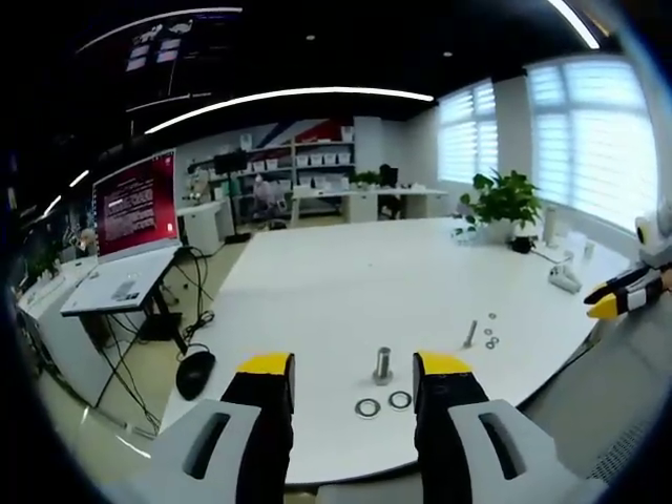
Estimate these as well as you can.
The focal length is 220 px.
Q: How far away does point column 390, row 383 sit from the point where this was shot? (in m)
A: Looking through the camera, point column 390, row 383 is about 0.31 meters away.
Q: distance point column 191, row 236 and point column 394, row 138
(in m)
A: A straight line from point column 191, row 236 to point column 394, row 138 would be 5.33 meters long.
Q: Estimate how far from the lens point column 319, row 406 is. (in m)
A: The estimated depth of point column 319, row 406 from the camera is 0.27 meters.
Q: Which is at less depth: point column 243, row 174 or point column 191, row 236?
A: From the camera's viewpoint, the closer of point column 243, row 174 and point column 191, row 236 is point column 191, row 236.
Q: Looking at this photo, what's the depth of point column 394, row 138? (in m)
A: Point column 394, row 138 sits 5.34 meters from the camera.
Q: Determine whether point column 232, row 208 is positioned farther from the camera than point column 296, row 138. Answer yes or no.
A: no
